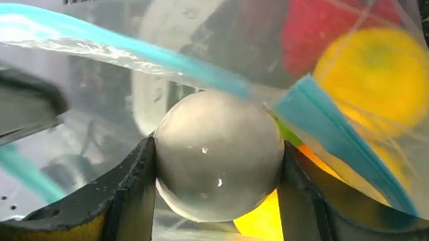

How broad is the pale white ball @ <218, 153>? About 4.7 cm
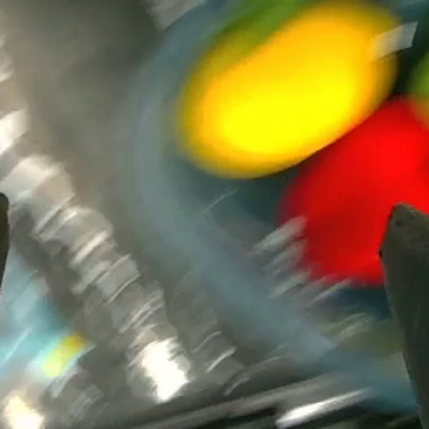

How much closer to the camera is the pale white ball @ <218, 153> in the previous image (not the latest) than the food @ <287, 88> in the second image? 14.4 cm
